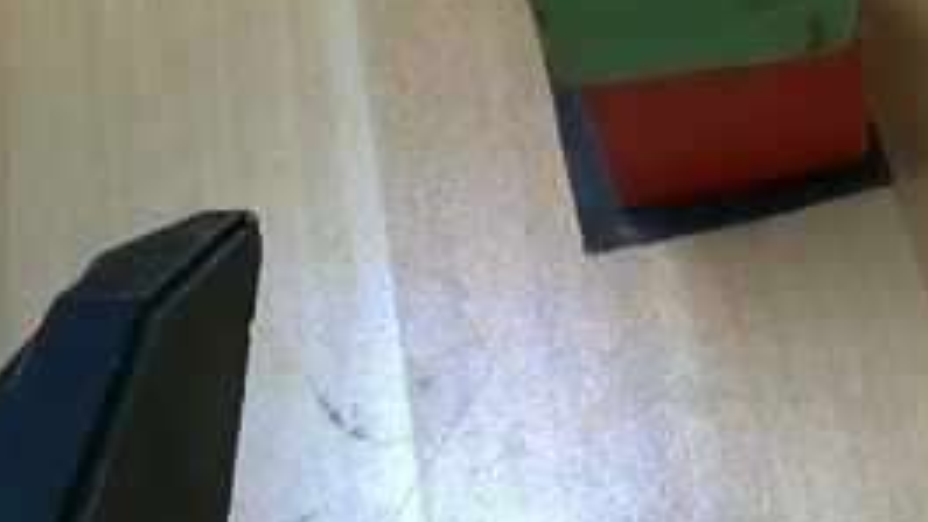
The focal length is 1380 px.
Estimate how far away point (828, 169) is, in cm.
21.7
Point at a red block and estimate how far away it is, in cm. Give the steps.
Position in the image: (691, 134)
Endpoints: (603, 151), (866, 94)
Size in pixels = √((866 - 603)² + (151 - 94)²) = 269 px
Actual size ≈ 3.9 cm
Distance from the camera = focal length × actual size / size in pixels = 1380 × 3.9 / 269 = 20.0 cm
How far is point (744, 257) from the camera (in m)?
0.21
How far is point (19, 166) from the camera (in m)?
0.25
